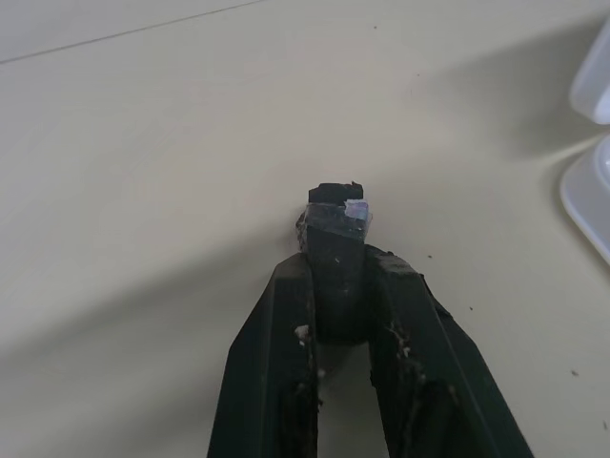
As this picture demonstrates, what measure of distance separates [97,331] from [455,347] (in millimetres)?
95

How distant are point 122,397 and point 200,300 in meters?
0.031

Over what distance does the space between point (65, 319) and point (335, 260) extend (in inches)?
3.23

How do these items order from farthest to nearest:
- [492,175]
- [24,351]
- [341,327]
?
[492,175] → [24,351] → [341,327]

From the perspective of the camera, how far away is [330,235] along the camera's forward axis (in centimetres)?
9.0

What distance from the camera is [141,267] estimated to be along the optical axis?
11.5cm

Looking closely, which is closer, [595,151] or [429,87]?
[595,151]

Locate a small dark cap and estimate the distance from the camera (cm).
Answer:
(335,205), 9.6 cm

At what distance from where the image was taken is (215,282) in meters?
0.112

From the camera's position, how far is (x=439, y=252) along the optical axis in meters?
0.117

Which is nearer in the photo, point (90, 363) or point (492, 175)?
point (90, 363)

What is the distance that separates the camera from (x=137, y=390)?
98mm

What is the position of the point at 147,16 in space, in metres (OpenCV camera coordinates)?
(-0.079, -0.106, 0.181)

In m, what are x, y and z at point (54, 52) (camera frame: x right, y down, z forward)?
(-0.116, -0.083, 0.169)

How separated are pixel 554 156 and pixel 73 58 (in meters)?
0.204

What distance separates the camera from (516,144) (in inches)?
5.39

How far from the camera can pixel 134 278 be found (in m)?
0.114

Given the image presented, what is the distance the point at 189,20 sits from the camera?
18.0cm
